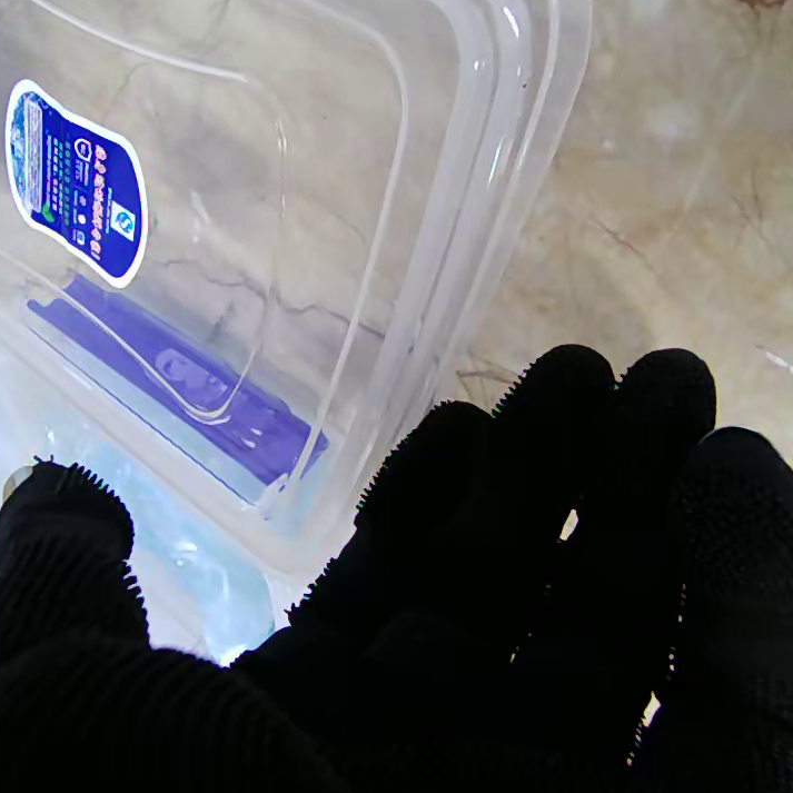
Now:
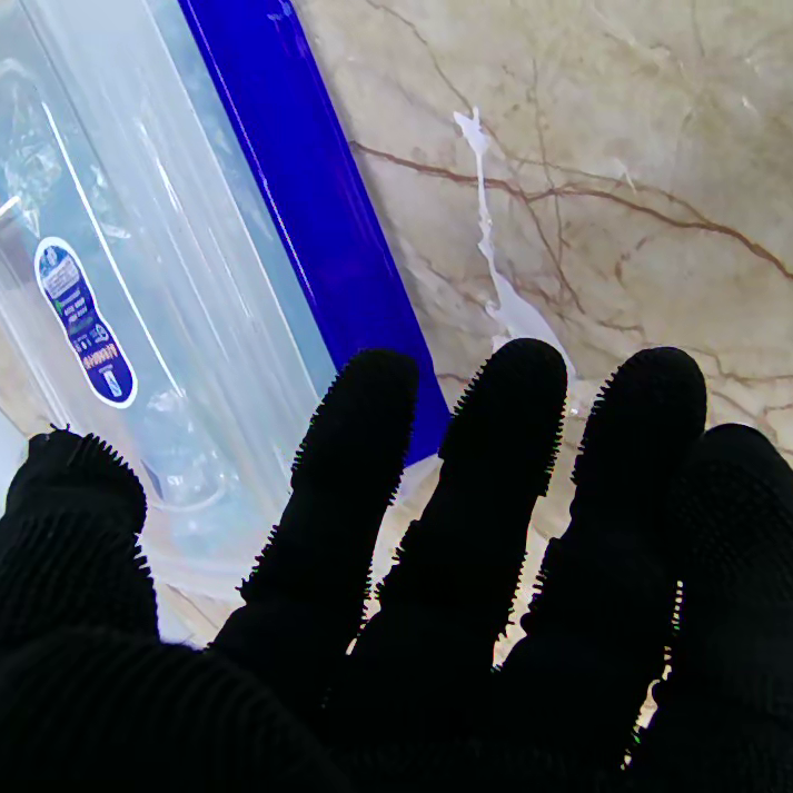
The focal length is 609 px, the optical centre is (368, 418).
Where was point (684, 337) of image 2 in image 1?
hidden
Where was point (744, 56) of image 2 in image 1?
[613, 317]
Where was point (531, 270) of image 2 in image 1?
hidden
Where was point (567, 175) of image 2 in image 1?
[491, 364]
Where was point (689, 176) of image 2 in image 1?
hidden
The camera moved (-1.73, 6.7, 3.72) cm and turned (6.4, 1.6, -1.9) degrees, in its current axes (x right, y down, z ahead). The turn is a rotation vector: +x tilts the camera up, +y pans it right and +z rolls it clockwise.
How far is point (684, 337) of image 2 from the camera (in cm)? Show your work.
Same point in image 1: hidden, so can't triangulate
Estimated depth ≈ 15.2 cm
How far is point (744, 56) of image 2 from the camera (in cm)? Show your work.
Same point in image 1: (613, 317)
Lens distortion: small
Without the rotation = (613, 317) rotated by (-6.4, -1.6, 1.9) degrees = (593, 394)
Disparity in y = 394 - 56 = 338 px
Pixels from centre = 394 - 418 = -24 px
Depth = (focal length * move down - pixels from centre * move ahead) / disparity = (609 * 6.7 - (-24) * 3.72) / 338 = (4080.3 - (-89.28)) / 338 = 4169.58 / 338 = 12.3 cm
